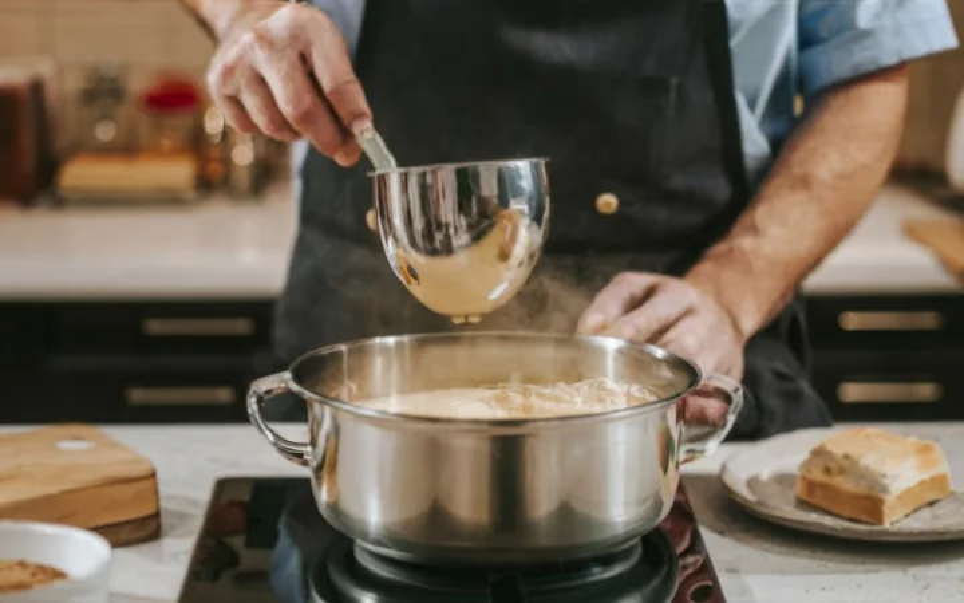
Q: Could you check which is nearer to the camera, the spot at (399, 102) or the pot rim at (496, 424)?
A: the pot rim at (496, 424)
Q: Is the spot at (577, 233) nearer to the camera than the bread loaf, or the other way round?
A: the bread loaf
Q: How far is the stainless steel pot from where the picture was taken?
A: 1.09 m
Q: What distance is there between the pot rim at (496, 424) and the bread loaf at (873, 476)?
A: 0.29 m
Q: Is the metal ladle more than 2 m from where the picture was taken? True or false?
A: false
Q: What's the z-distance of the spot at (710, 27) from the camera?
A: 1.68 m
Q: Along the viewing direction, how far away is the spot at (757, 85)?
A: 1.70 m
